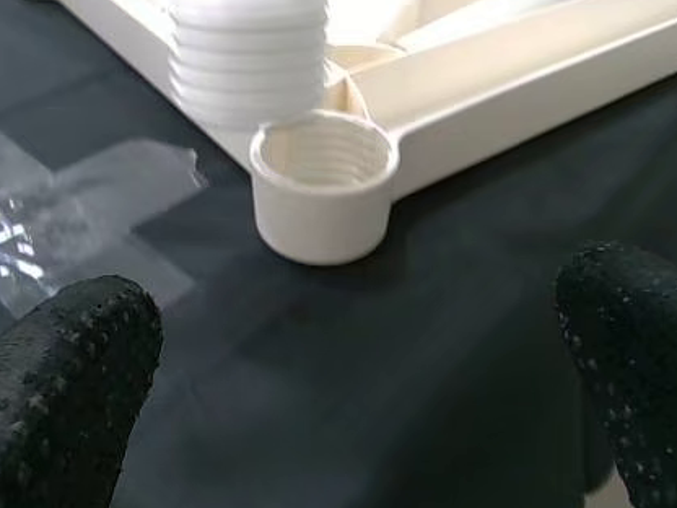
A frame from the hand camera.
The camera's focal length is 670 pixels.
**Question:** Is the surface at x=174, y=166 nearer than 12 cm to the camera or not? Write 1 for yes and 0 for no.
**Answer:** 0

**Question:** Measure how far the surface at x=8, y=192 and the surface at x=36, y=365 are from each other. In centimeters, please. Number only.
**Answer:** 22.5

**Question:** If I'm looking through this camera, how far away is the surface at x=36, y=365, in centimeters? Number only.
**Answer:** 6.8

